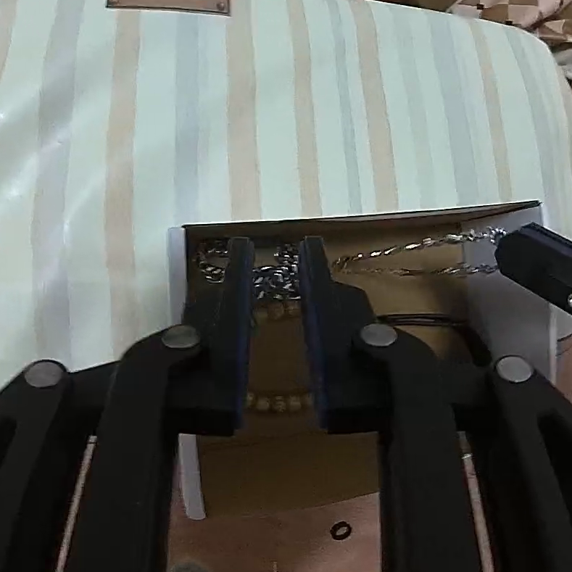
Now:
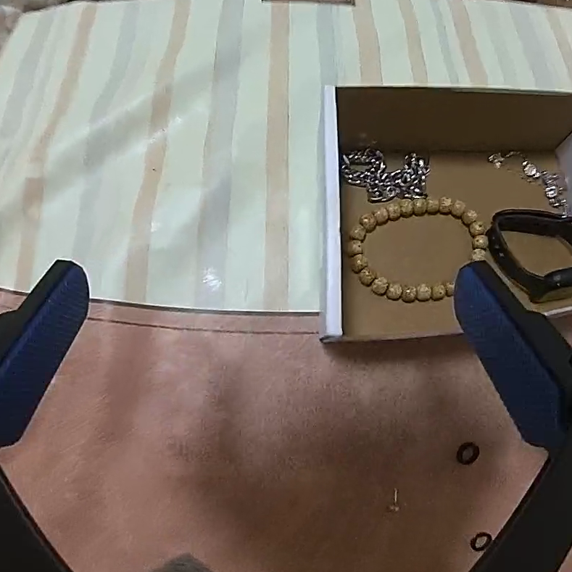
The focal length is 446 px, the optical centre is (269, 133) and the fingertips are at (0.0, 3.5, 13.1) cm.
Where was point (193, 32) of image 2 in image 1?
[17, 53]
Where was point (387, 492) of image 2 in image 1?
[264, 563]
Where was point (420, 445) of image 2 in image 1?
[292, 527]
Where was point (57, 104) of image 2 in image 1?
out of view
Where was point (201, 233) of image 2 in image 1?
[41, 337]
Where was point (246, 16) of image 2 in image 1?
[84, 31]
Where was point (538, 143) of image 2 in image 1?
[443, 221]
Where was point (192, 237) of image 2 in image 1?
[31, 343]
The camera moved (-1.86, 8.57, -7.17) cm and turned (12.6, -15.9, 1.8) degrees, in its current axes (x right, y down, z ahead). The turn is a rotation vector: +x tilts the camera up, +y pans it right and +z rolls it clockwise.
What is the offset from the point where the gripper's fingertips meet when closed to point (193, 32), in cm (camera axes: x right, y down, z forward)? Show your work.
Match in image 1: (17, 53)
Lens distortion: significant, but it mostly cancels in the depth
Without the rotation = (17, 53) rotated by (-12.6, 15.9, -1.8) degrees = (163, 161)
Disparity in y = 161 − 32 = 129 px
Pixels from centre = 161 − 133 = 28 px
Depth = (focal length × move down − pixels from centre × move ahead) ÷ disparity = (446 × 8.57 − 28 × (-7.17)) ÷ 129 = (3822.22 − (-200.76)) ÷ 129 = 4022.98 ÷ 129 = 31.2 cm
Right of the camera ≈ -5.4 cm
Down from the camera ≈ -7.2 cm
From the fingertips = (right, down, depth) − fingertips = (-5.4, -7.2, 31.2) − (0.0, 3.5, 13.1) = (-5.4, -10.7, 18.1) cm
Between the fingers? no
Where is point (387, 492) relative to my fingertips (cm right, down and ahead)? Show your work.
Match in image 1: (264, 563)
Lens distortion: too large to triangulate
Estimated depth ≈ 17.1 cm
Right of the camera ≈ 6.2 cm
Down from the camera ≈ 18.8 cm
From the fingertips = (right, down, depth) − fingertips = (6.2, 18.8, 17.1) − (0.0, 3.5, 13.1) = (6.2, 15.3, 4.0) cm
Between the fingers? no
